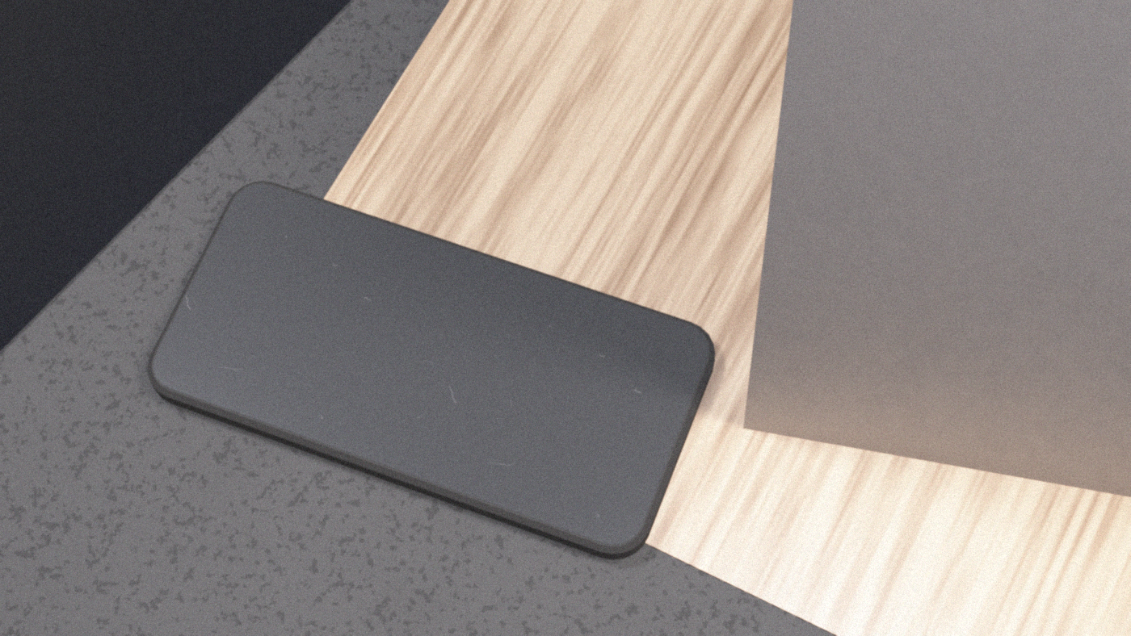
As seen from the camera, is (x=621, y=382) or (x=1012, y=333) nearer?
(x=1012, y=333)

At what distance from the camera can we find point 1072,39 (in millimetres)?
372

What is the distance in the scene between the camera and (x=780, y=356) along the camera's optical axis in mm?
523

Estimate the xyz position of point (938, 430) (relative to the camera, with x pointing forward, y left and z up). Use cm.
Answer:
(54.6, -9.7, -2.9)

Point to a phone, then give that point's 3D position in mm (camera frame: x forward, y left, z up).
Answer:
[436, 368], at (574, 35, -14)

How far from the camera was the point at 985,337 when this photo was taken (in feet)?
1.606

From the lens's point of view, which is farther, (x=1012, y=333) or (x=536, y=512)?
(x=536, y=512)

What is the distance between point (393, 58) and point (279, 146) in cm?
4.4

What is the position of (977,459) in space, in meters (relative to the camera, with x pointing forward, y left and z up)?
(0.558, -0.110, -0.038)

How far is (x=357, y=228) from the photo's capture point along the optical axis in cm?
59.3

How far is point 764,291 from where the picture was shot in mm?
491

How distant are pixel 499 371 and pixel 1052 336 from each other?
0.523 feet

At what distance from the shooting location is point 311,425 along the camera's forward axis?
568 millimetres

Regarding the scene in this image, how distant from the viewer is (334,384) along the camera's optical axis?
0.573 metres

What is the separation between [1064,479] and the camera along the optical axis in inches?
21.99

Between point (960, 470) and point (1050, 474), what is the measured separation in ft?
0.078

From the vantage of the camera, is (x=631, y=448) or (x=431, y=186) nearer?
(x=631, y=448)

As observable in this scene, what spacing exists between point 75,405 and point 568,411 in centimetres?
13.9
